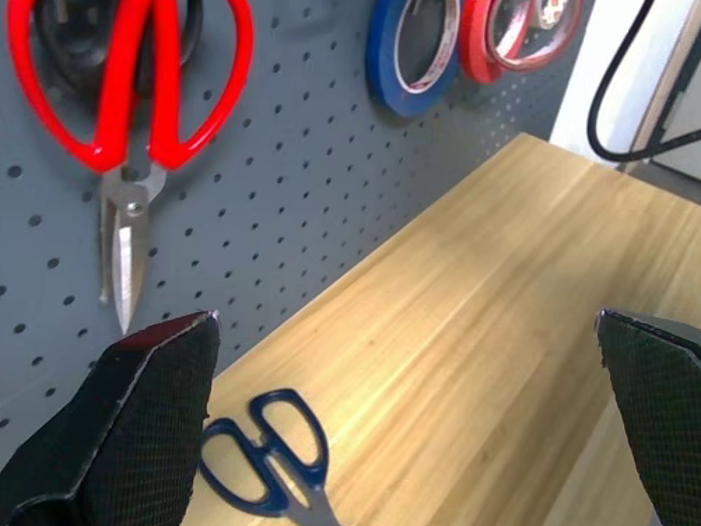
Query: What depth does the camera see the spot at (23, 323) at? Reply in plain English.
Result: The spot at (23, 323) is at a depth of 252 mm.
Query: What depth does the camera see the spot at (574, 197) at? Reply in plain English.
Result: The spot at (574, 197) is at a depth of 580 mm.
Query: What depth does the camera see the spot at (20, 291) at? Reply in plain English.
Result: The spot at (20, 291) is at a depth of 243 mm.
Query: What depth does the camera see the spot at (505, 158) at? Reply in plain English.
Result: The spot at (505, 158) is at a depth of 627 mm.
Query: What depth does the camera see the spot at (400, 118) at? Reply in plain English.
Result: The spot at (400, 118) is at a depth of 429 mm.
